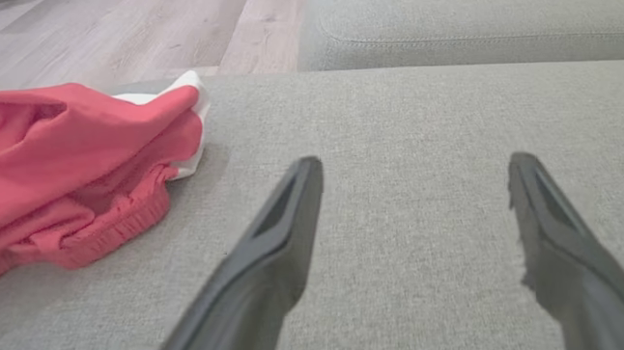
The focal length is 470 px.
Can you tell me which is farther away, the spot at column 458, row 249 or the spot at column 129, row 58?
The spot at column 129, row 58.
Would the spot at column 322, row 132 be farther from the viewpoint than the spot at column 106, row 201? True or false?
True.
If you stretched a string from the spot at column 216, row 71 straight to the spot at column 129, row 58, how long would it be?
280 millimeters.
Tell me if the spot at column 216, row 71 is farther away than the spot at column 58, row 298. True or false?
True.
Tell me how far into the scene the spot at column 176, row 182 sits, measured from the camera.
334 millimeters.
